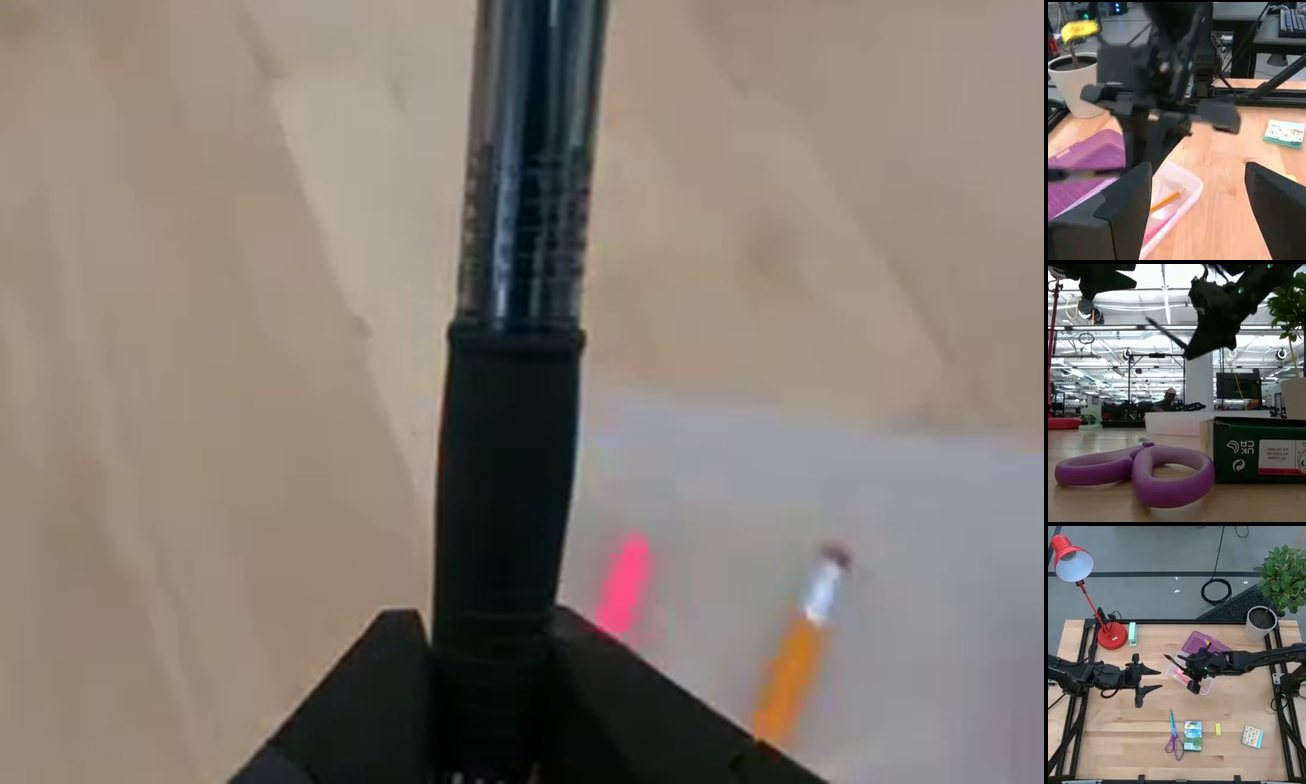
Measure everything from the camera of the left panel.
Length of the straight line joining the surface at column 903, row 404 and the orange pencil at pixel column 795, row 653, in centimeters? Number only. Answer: 7.5
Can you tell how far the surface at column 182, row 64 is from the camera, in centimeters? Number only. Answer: 33.0
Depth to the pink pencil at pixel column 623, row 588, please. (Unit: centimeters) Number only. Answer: 25.1
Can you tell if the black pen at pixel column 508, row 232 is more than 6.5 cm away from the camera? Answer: Yes.
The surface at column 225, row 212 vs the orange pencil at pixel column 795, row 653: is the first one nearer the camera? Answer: No.
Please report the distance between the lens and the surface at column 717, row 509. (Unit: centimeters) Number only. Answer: 26.3
